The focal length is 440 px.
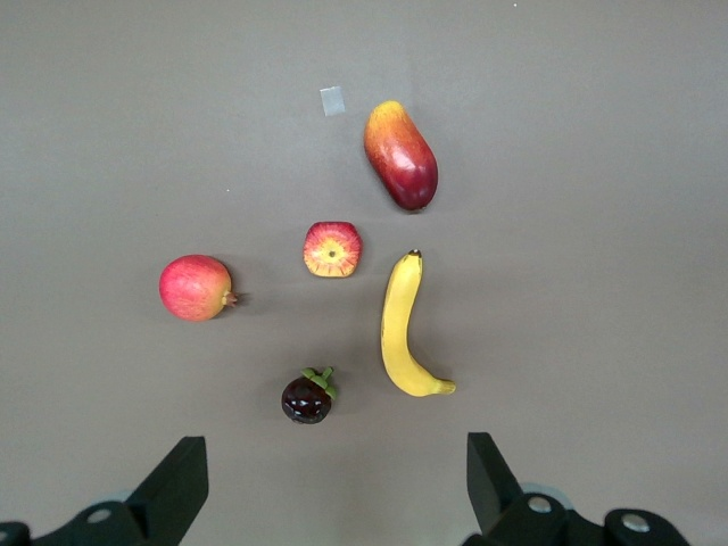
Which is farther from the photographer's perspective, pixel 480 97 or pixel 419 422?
pixel 419 422

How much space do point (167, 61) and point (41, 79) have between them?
147 mm

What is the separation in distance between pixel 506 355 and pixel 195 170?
17.73 inches

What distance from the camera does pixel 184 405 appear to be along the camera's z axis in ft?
1.917

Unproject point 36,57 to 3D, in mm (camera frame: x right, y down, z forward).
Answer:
(-375, -250, 497)

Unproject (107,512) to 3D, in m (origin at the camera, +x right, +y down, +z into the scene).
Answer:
(-0.062, 0.056, 0.104)

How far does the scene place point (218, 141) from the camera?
516 millimetres

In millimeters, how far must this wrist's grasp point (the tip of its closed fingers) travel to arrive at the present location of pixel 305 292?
397

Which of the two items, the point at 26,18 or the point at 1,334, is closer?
the point at 26,18

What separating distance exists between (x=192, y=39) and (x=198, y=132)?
0.332ft

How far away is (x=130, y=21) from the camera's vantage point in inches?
19.29

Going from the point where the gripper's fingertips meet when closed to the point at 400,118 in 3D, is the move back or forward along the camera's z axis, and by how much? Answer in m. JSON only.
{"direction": "forward", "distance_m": 0.307}

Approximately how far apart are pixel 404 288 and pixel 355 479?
0.940ft

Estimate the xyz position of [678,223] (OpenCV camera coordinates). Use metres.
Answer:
(0.380, -0.066, 0.533)

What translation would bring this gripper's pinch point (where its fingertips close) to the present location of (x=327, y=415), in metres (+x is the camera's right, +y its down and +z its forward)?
(-0.044, 0.121, 0.422)

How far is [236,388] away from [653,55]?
643mm

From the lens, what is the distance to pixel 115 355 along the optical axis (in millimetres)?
570

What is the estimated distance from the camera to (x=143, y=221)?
535mm

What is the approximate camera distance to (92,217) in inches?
21.02

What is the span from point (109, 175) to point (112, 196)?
0.079 feet

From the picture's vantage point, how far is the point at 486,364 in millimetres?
571

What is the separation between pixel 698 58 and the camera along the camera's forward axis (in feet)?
1.631

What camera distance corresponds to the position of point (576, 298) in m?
0.553

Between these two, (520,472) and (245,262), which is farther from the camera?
(520,472)

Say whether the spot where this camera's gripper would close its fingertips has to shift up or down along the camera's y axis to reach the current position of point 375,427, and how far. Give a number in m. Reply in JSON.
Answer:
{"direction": "down", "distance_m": 0.138}
